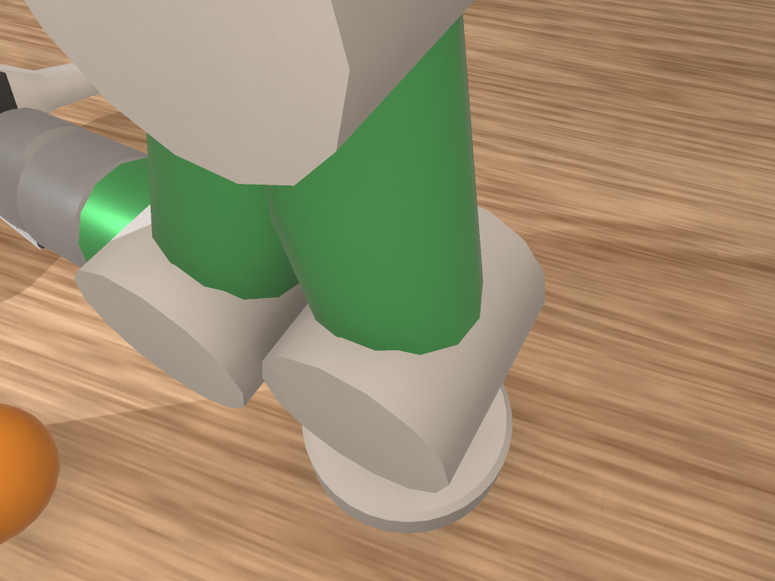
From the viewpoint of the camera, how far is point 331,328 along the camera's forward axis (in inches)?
9.10

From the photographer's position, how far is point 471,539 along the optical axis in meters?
0.345

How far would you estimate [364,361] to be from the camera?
0.738 feet

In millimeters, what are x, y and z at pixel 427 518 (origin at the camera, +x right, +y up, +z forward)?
(22, -124, 322)

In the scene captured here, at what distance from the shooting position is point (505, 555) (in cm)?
34.0

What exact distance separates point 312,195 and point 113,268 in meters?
0.116

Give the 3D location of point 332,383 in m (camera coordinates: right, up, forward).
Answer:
(-0.021, -0.036, 0.228)

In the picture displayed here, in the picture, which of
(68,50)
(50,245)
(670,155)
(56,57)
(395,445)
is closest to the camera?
(68,50)

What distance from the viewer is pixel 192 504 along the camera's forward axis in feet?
1.178

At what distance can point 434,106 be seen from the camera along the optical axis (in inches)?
6.25

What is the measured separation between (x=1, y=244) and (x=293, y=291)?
340mm

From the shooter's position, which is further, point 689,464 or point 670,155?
point 670,155

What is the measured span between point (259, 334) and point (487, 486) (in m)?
0.161

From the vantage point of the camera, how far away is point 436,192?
177mm

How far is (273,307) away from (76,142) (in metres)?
0.161

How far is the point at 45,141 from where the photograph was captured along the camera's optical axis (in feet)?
1.079

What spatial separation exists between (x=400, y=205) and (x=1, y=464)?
272 millimetres

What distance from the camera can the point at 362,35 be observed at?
0.339 ft

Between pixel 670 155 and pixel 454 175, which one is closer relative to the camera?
pixel 454 175

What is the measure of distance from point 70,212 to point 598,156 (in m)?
0.420

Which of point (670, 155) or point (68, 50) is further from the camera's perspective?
point (670, 155)

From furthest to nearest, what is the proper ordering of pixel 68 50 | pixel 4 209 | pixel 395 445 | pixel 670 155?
pixel 670 155
pixel 4 209
pixel 395 445
pixel 68 50

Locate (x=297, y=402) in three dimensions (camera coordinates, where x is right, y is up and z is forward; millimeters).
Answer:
(-41, -51, 272)
